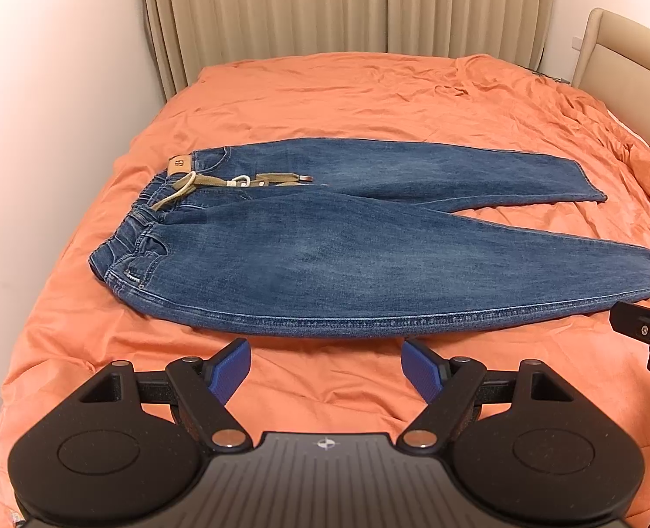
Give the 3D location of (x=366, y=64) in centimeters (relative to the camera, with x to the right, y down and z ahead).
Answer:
(14.9, -72.2, 100.4)

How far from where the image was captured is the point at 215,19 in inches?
50.89

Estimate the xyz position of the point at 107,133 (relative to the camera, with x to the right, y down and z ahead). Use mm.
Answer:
(-918, -549, 1060)

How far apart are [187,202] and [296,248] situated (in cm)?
19.3

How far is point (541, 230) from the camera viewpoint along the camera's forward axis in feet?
1.33

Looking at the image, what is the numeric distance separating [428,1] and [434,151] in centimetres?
152.6

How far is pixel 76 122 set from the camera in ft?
2.78

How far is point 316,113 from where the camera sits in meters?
0.69

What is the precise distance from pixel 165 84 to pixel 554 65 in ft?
8.18

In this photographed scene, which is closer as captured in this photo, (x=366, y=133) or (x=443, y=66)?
(x=366, y=133)

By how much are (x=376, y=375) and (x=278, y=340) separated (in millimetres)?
98

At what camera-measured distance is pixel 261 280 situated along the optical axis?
334 millimetres

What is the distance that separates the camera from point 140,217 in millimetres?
381

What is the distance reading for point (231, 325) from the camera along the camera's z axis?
0.29 metres

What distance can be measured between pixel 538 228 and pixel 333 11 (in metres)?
1.61

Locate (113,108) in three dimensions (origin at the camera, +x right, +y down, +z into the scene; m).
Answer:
(-0.928, -0.683, 1.074)

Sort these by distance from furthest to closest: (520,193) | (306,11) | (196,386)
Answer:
(306,11) → (520,193) → (196,386)

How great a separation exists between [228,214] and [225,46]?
1543 mm

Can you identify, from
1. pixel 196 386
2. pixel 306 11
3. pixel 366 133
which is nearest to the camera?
pixel 196 386

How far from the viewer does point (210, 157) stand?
52.9 centimetres

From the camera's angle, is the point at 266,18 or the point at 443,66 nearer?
the point at 443,66

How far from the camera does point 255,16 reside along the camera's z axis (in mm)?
1312

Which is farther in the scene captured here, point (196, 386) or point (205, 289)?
point (205, 289)
